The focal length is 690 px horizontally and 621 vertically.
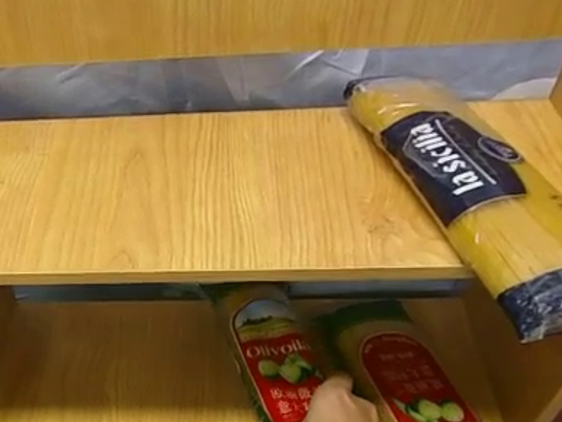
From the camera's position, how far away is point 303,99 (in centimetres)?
60.0

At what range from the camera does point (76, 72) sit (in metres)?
0.58

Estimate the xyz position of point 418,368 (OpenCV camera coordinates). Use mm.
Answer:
(127, 163, 659)

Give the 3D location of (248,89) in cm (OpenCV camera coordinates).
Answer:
(-2.9, -10.5, 58.4)

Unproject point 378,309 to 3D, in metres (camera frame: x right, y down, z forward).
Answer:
(0.098, 0.112, 0.724)

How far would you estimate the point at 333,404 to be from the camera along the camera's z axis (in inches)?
20.30

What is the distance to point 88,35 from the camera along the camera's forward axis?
20.16 inches

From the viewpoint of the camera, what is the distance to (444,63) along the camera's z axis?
63.0 cm

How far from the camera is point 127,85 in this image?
60.0 cm

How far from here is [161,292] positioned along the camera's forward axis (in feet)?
2.87

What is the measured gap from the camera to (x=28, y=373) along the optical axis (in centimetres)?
65.2

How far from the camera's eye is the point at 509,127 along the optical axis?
1.876 ft
